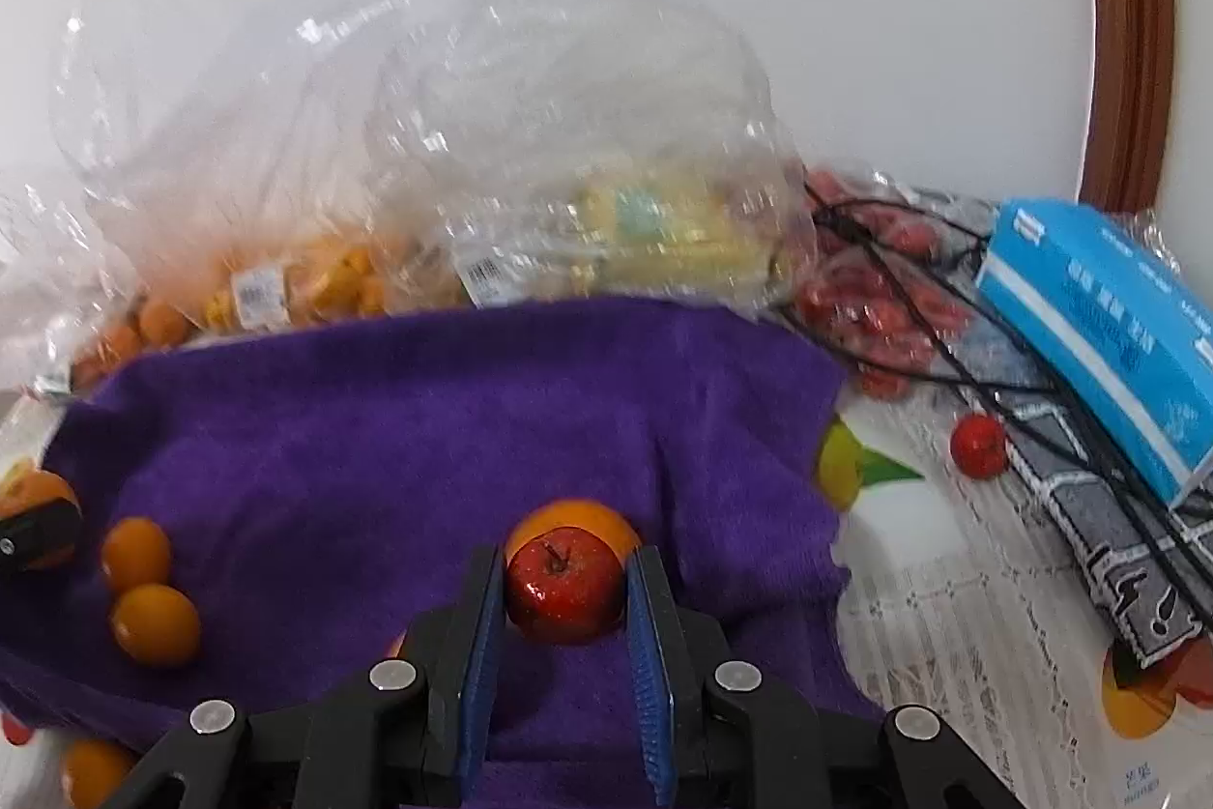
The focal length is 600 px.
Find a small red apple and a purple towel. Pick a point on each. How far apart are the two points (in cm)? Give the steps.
Small red apple: at (562, 576), depth ≈ 11.0 cm
Purple towel: at (320, 476), depth ≈ 24.6 cm
Difference in the image plane ≈ 10.7 cm
Depth difference = 24.6 - 11.0 = 13.6 cm
Total distance = √(difference in the image plane² + depth difference²) = √(10.7² + 13.6²) = 17.3 cm
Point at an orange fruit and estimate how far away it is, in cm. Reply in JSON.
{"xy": [154, 621], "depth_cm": 16.3}
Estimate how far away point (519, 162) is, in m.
0.24
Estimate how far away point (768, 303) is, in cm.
23.8
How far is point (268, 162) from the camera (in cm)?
25.9
